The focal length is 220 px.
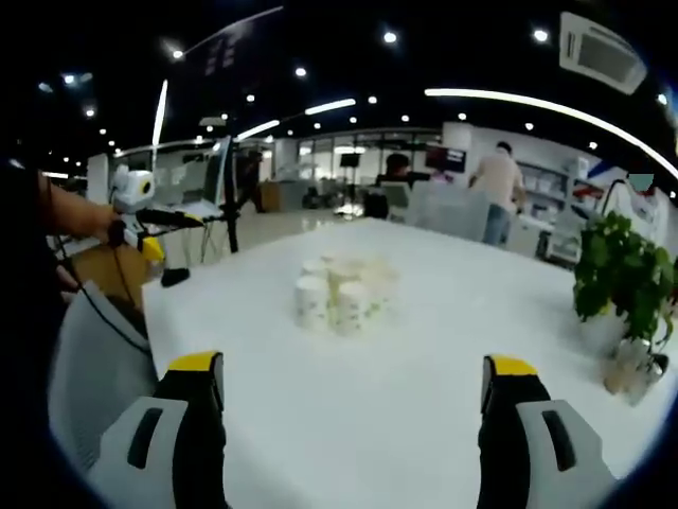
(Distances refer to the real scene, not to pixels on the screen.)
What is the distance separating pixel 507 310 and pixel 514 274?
29.5 cm

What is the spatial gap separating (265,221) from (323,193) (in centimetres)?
172.5

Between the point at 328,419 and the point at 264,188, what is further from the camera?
the point at 264,188

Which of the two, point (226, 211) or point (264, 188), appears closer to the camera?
point (226, 211)

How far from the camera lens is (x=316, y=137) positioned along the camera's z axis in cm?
535.4

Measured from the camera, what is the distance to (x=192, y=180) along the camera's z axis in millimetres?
4636

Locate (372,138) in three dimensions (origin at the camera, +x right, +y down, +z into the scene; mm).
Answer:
(615, -3166, 5342)

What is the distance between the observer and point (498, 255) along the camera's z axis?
82.5 centimetres

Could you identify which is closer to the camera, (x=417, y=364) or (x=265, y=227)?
(x=417, y=364)

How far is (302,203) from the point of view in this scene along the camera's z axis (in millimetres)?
5475

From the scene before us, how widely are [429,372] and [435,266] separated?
442mm

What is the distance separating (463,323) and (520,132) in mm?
5220

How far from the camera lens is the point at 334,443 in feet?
0.62

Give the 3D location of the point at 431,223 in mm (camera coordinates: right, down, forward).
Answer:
(440, -186, 1135)

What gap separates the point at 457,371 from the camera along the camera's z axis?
290 mm

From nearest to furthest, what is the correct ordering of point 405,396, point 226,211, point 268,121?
point 405,396 → point 226,211 → point 268,121

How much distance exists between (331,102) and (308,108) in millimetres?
595

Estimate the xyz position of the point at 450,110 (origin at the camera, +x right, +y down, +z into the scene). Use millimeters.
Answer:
(2235, -3237, 3799)

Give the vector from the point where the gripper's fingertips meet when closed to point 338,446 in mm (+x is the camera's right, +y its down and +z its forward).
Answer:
(-23, 155, 57)

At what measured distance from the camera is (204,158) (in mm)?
4789

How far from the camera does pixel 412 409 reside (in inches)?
9.20

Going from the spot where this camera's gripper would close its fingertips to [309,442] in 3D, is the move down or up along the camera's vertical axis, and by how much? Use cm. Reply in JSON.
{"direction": "down", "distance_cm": 15.3}

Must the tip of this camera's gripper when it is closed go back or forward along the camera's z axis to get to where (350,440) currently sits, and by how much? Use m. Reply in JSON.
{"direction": "forward", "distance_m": 0.066}

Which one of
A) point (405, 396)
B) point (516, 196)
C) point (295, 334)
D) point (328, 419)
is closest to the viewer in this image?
point (328, 419)

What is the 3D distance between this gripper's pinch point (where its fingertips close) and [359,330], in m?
0.25

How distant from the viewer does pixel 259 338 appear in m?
0.35

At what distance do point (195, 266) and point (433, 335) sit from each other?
26.65 inches
